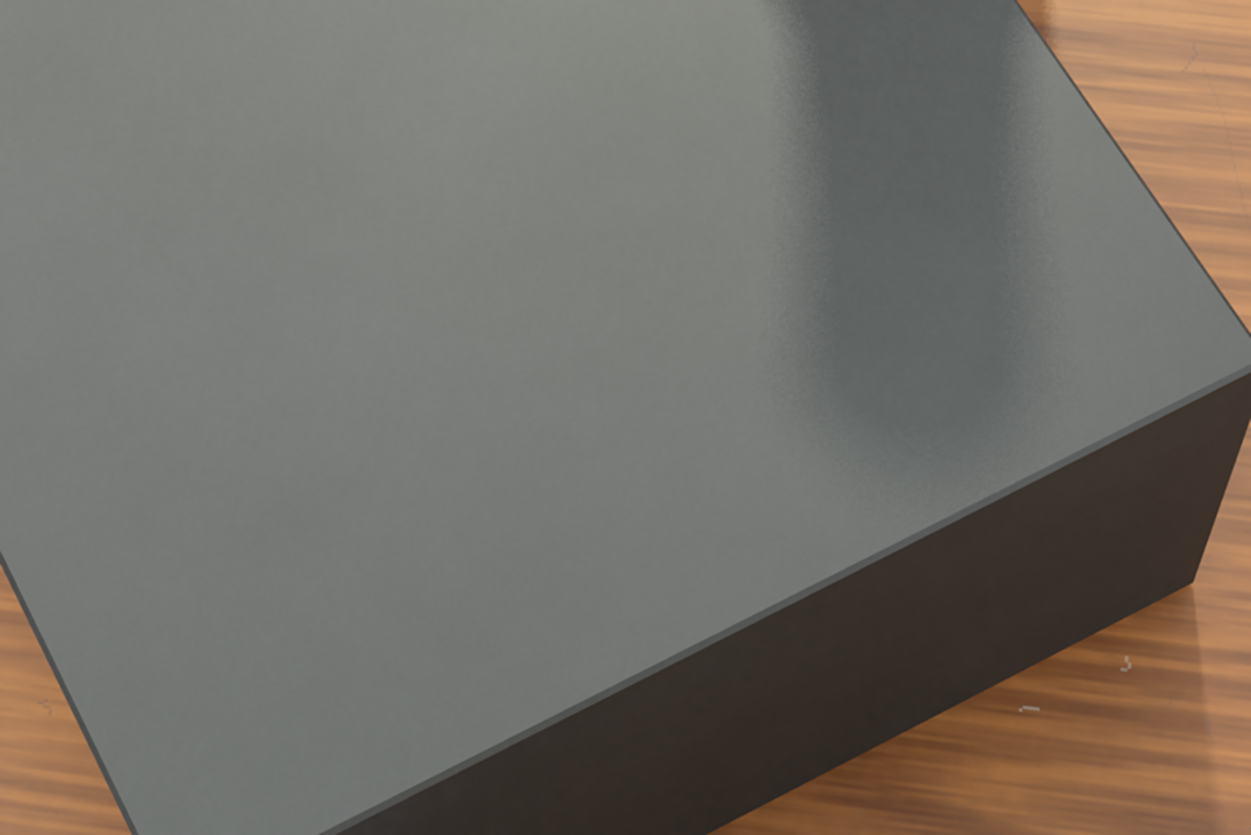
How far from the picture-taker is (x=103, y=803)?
51.1 centimetres

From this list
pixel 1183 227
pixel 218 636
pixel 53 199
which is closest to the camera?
pixel 218 636

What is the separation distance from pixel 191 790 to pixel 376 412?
2.37 inches

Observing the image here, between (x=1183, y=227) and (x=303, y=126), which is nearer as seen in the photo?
(x=303, y=126)

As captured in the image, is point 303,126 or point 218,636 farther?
point 303,126

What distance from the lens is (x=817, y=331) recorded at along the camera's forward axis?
45.4cm

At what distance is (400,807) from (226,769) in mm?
24

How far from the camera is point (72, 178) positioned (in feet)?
1.535

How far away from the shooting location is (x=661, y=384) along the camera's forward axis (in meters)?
0.451

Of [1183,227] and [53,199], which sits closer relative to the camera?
[53,199]

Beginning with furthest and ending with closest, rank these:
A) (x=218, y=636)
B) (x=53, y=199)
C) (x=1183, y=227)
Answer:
(x=1183, y=227)
(x=53, y=199)
(x=218, y=636)

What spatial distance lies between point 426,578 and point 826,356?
0.065m

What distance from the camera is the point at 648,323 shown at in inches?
17.93

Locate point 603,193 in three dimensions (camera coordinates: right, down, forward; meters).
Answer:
(-0.003, -0.032, 0.465)

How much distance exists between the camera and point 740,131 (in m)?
0.469

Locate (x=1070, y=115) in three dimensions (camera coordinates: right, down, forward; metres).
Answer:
(0.065, -0.044, 0.469)

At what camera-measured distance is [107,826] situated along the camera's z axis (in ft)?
1.669

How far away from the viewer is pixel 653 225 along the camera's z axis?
1.517 feet

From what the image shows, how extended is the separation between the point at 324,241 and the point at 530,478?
48 millimetres

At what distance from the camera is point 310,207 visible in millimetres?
465

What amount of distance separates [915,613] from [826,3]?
0.092m

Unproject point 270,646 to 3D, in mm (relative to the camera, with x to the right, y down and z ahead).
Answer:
(-48, 31, 435)

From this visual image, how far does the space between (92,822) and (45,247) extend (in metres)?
0.100
